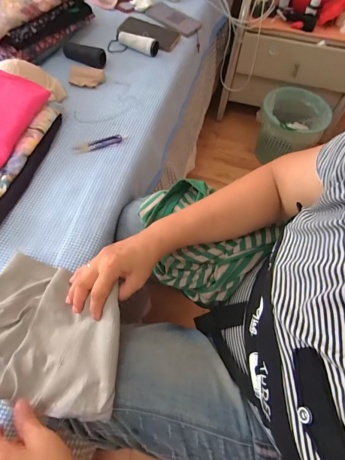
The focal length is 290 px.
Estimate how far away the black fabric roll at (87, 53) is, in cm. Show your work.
Endpoints: (63, 50), (106, 60)
Actual size ≈ 11.0 cm
Size in pixels = √((106 − 63)² + (60 − 50)²) = 44 px
Distance = focal length × actual size ÷ size in pixels = 290 × 11.0 ÷ 44 = 72.5 cm
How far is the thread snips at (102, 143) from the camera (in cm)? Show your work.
Endpoints: (74, 150), (125, 137)
Actual size ≈ 10.8 cm
Size in pixels = √((125 − 74)² + (150 − 137)²) = 53 px
Distance = focal length × actual size ÷ size in pixels = 290 × 10.8 ÷ 53 = 59.1 cm
